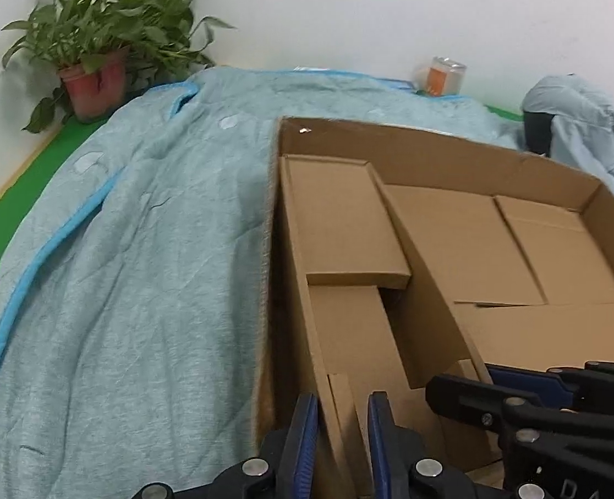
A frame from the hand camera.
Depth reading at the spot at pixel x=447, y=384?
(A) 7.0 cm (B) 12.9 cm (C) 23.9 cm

(B)

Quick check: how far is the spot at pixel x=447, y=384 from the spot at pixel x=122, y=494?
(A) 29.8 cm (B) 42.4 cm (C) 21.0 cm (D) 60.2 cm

(C)

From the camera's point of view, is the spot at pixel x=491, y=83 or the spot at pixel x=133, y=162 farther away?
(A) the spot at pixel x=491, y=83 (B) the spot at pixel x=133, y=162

(A)

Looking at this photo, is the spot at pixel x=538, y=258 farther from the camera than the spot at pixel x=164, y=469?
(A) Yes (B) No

(A)

